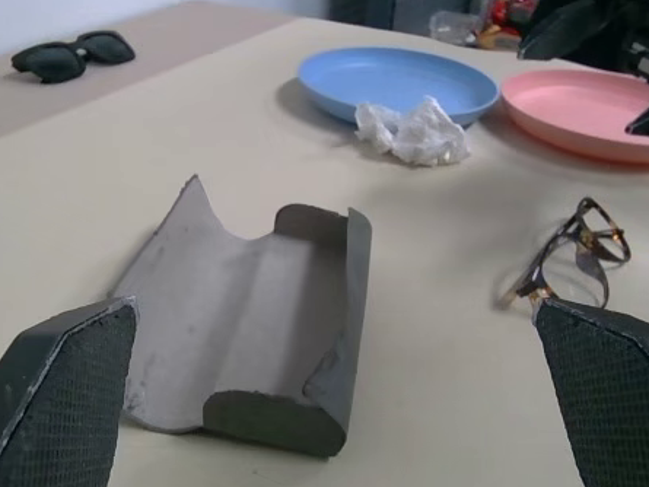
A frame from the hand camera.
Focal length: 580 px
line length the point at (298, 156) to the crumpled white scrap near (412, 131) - 9.0 cm.
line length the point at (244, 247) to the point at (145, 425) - 13.9 cm.
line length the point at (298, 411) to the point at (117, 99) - 43.3 cm.
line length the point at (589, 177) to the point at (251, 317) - 31.1 cm.
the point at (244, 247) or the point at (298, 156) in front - The point at (244, 247).
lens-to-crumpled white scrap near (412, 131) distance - 45.7 cm.
